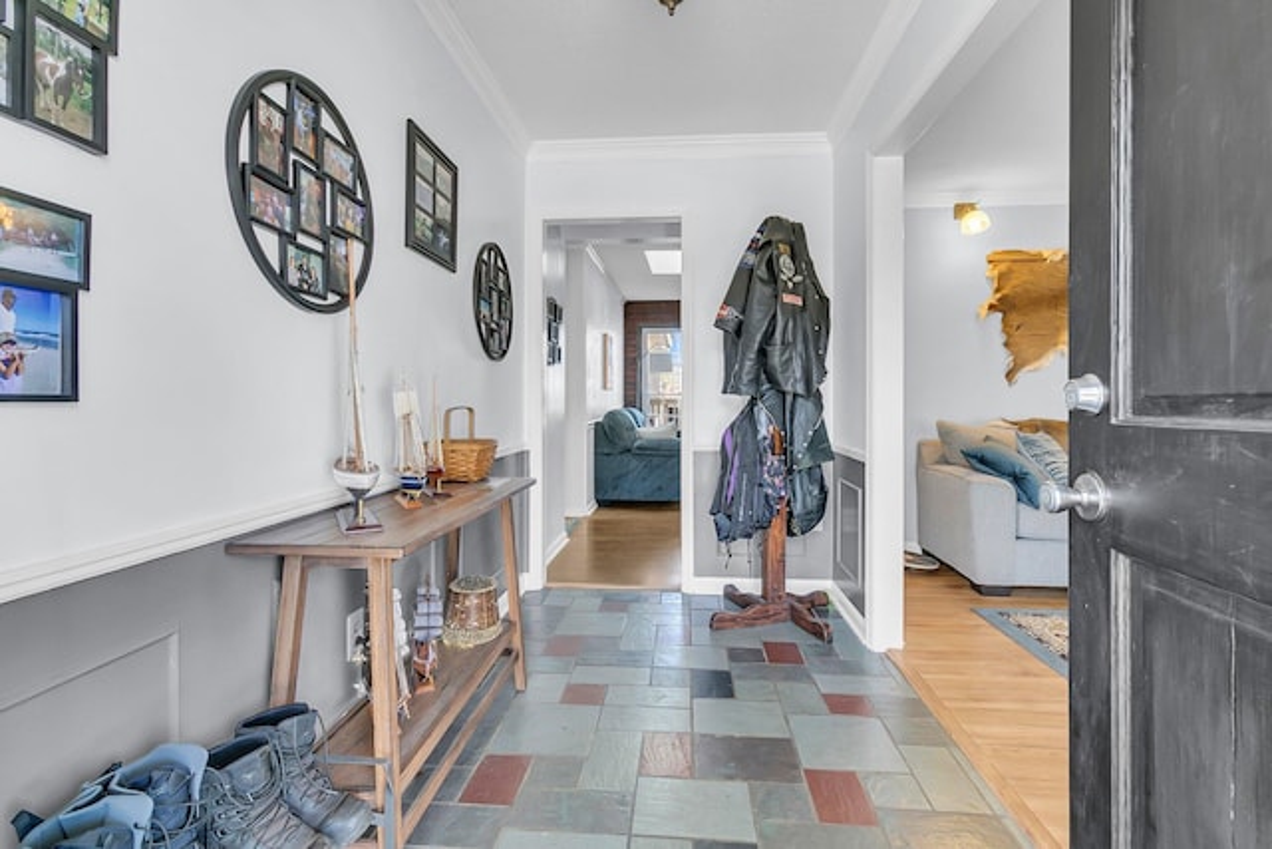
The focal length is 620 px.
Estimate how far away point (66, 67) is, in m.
0.89
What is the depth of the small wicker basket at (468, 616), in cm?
195.5
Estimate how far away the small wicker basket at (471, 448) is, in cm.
208.4
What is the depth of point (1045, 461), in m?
3.28
